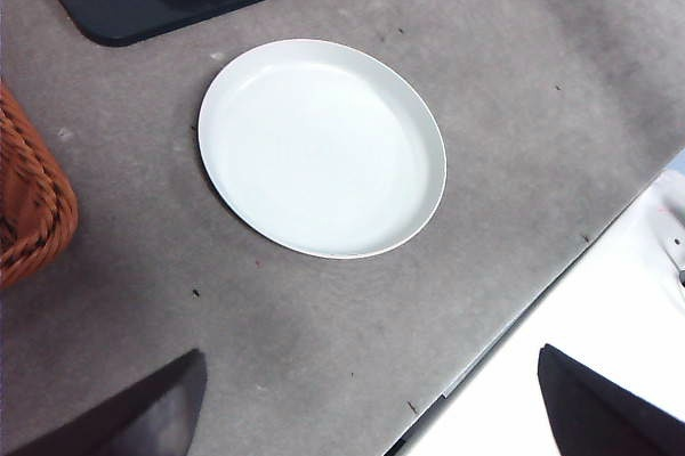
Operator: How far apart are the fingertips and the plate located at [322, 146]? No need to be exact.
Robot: It measures 29 cm.
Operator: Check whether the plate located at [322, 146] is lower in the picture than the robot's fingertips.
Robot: No.
